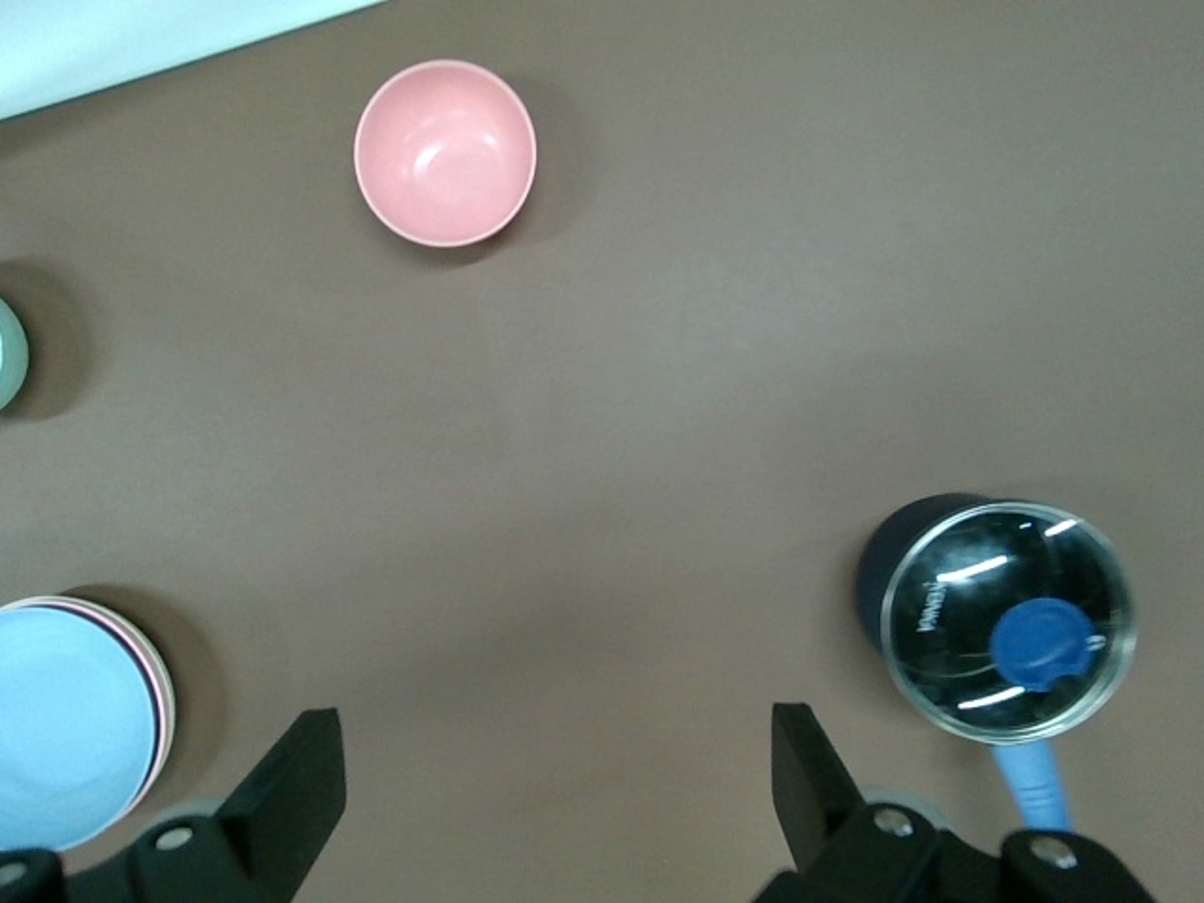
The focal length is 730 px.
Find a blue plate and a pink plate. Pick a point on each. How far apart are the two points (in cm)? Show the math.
Blue plate: pixel (78, 706), depth: about 61.3 cm
Pink plate: pixel (444, 136), depth: about 57.6 cm
Offset across the image: about 56.7 cm
Depth offset = 61.3 - 57.6 = 3.7 cm
Straight-line distance = sqrt(offset across the image^2 + depth offset^2) = sqrt(56.7^2 + 3.7^2) = 56.8 cm
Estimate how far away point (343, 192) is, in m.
0.594
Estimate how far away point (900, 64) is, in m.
0.563
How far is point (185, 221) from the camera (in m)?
0.603
